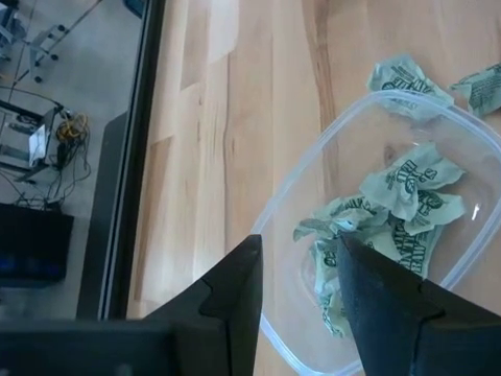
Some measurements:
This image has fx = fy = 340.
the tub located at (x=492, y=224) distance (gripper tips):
0.118 m
